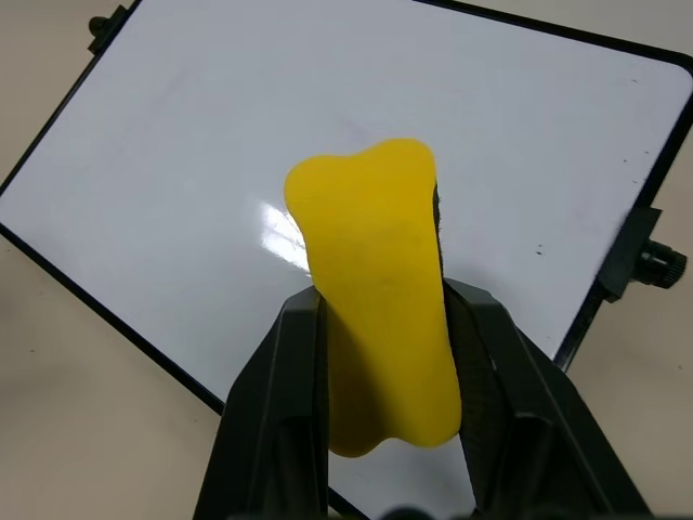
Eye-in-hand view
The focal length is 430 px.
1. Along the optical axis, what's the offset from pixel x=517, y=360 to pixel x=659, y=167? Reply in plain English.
Behind pixel x=517, y=360, at a greater camera distance, sits pixel x=659, y=167, by 5.4 cm.
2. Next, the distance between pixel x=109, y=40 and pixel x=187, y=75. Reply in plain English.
The actual distance between pixel x=109, y=40 and pixel x=187, y=75 is close to 6.0 cm.
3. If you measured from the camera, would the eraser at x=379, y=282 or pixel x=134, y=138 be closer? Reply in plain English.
Checking the eraser at x=379, y=282 against pixel x=134, y=138, the one with less depth is the eraser at x=379, y=282.
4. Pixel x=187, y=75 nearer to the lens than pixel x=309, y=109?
No
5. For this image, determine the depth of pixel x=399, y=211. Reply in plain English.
Along the camera's viewing axis, pixel x=399, y=211 is 8.6 cm out.
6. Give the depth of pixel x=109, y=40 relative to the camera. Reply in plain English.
In this image, the depth of pixel x=109, y=40 is roughly 20.9 cm.
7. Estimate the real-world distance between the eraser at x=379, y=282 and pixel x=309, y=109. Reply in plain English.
The distance of the eraser at x=379, y=282 from pixel x=309, y=109 is about 9.9 cm.
